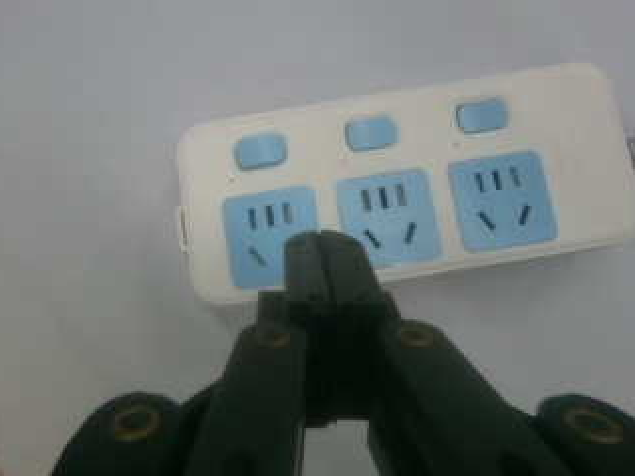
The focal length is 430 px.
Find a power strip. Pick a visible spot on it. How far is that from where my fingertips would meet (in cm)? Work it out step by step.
Where the fingertips would meet: at (315, 262), depth ≈ 11.2 cm
Power strip: at (469, 173), depth ≈ 15.8 cm
Ahead = object depth − fingertip depth = 15.8 − 11.2 = 4.6 cm
Right of the fingertips ≈ 6.0 cm
Down from the fingertips ≈ -3.0 cm
Distance = √(ahead² + right² + down²) = √(4.6² + 6.0² + (-3.0)²) = 8.1 cm
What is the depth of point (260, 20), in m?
0.20
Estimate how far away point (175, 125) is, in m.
0.20
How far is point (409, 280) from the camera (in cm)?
18.4
